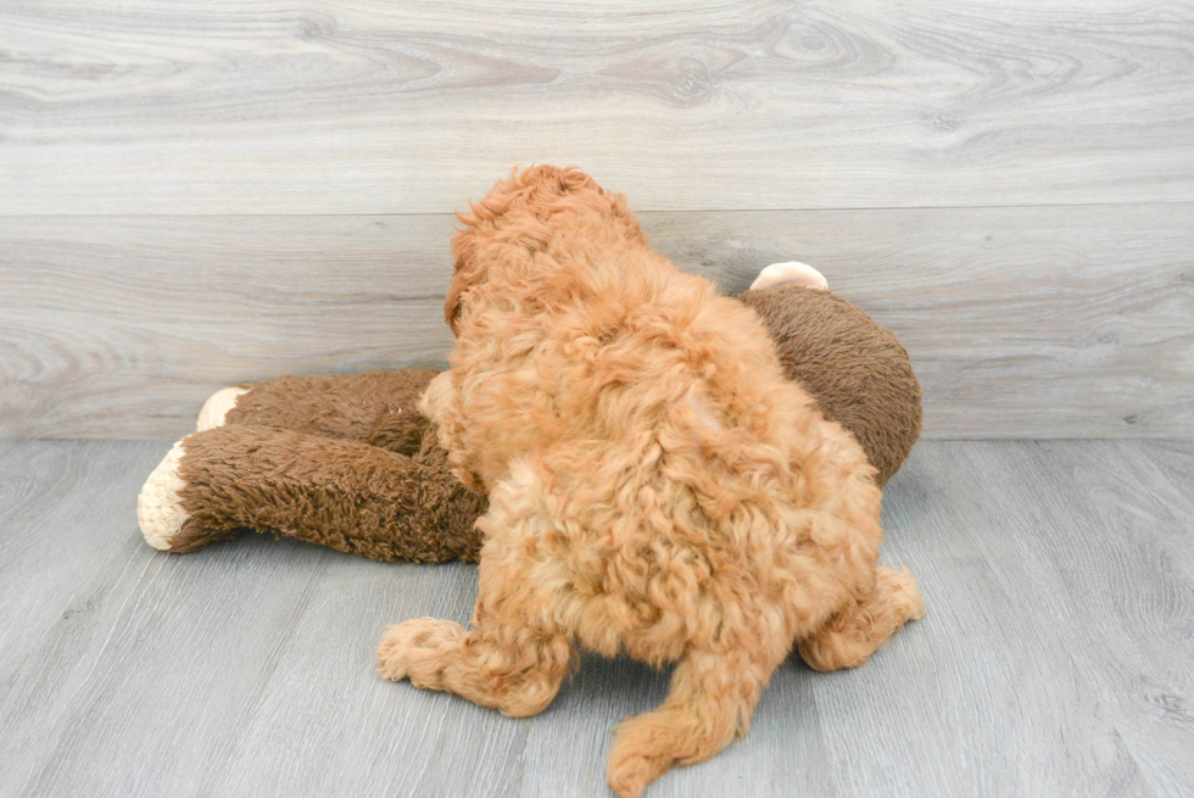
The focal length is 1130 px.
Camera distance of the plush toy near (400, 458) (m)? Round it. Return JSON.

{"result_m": 0.66}

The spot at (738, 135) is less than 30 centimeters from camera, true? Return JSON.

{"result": false}

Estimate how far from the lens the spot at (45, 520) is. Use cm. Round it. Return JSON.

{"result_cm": 72}

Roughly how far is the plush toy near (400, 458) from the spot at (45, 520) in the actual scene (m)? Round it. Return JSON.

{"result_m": 0.25}

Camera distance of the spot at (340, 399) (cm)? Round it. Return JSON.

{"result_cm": 73}

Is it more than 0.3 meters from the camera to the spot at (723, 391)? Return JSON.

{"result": true}

